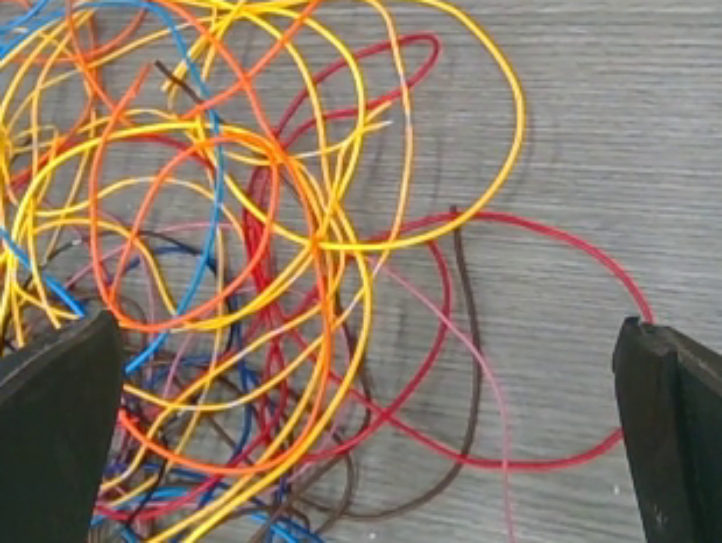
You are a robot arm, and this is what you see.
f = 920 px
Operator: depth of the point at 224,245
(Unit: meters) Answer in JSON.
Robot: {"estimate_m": 0.318}
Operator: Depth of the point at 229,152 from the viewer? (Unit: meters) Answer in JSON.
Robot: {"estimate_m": 0.299}
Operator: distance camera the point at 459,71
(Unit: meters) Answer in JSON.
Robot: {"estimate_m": 0.303}
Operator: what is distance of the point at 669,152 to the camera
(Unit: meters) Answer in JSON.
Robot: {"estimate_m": 0.276}
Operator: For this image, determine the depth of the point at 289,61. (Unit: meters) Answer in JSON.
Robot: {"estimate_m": 0.325}
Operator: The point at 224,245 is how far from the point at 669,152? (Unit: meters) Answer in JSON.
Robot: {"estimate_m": 0.150}
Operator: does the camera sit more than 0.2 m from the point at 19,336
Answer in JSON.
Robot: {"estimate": true}
